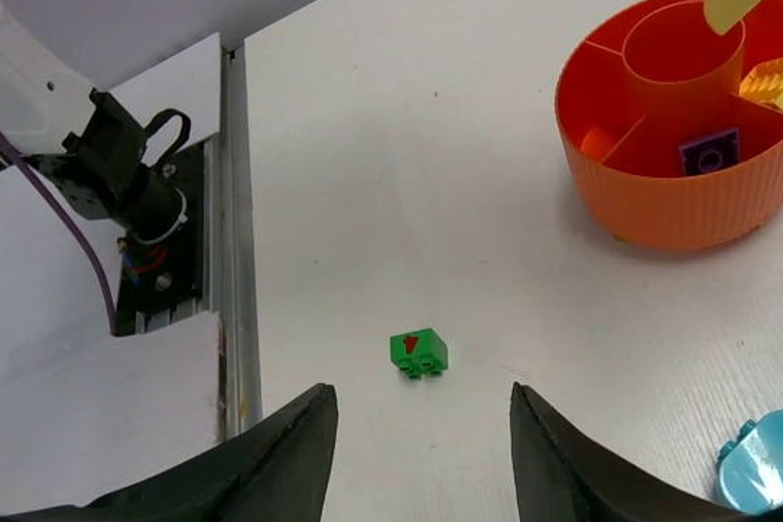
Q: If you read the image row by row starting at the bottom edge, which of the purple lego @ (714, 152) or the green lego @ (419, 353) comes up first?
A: the green lego
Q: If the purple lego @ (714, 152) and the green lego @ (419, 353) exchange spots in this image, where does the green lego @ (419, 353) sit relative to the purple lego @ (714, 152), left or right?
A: right
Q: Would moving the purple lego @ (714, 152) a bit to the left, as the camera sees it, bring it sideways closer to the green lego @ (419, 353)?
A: yes
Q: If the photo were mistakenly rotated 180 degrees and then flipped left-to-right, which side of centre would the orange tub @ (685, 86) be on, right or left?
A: right
